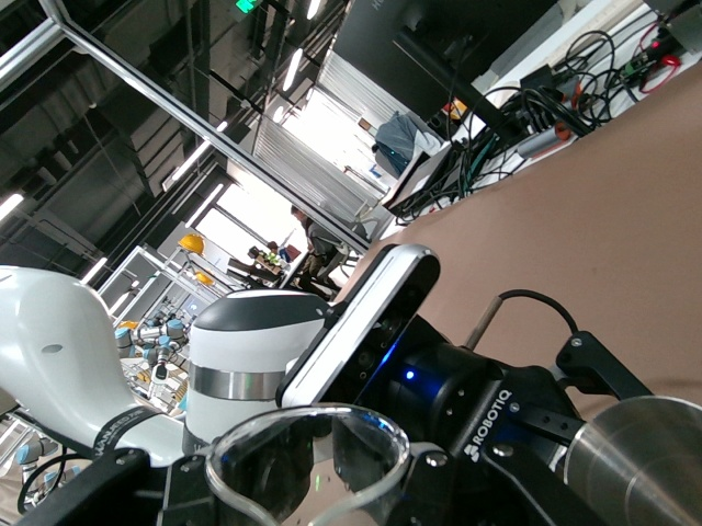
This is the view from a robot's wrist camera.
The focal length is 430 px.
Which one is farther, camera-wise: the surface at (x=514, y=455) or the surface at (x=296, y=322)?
The surface at (x=296, y=322).
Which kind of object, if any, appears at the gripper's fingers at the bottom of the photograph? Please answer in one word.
Glass
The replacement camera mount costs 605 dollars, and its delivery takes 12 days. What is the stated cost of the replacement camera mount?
605 dollars
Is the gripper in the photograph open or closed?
Open, at least partly
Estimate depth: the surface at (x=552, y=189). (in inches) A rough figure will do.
Roughly 23 inches.
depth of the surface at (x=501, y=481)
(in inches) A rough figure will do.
Roughly 4 inches.
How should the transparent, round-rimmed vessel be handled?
Gently, to avoid breaking it
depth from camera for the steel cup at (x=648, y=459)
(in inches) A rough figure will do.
Roughly 6 inches.
